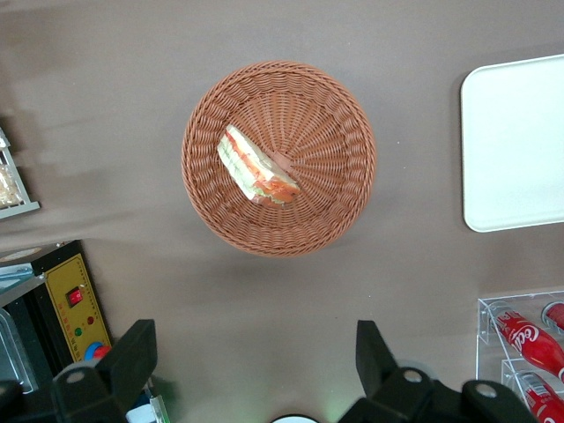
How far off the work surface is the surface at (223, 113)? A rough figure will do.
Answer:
About 1 inch.
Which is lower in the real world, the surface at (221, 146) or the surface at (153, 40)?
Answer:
The surface at (153, 40).
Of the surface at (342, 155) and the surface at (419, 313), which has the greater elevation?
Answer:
The surface at (342, 155).
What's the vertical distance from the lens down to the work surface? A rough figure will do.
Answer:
About 23 inches.
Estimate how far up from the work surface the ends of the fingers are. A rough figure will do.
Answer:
About 17 inches.
